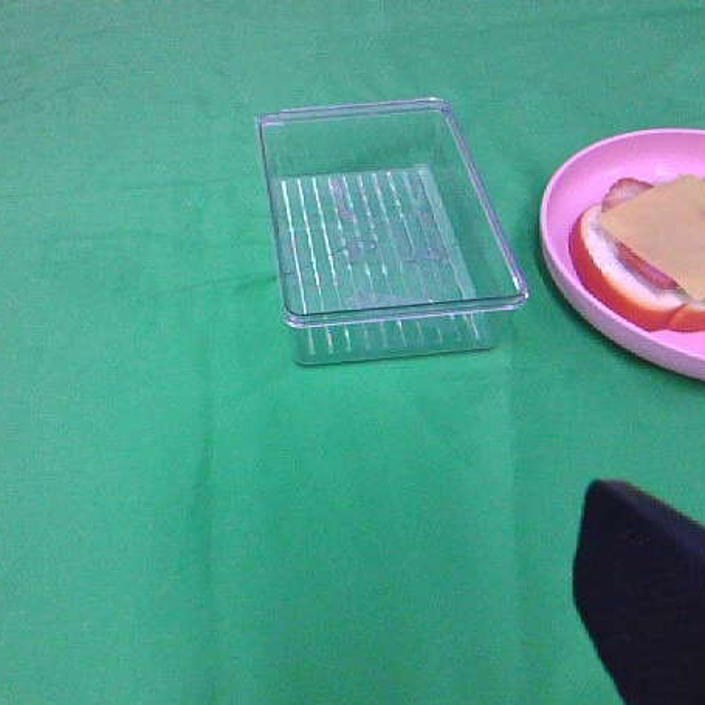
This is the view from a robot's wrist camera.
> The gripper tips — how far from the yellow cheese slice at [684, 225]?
17.4 inches
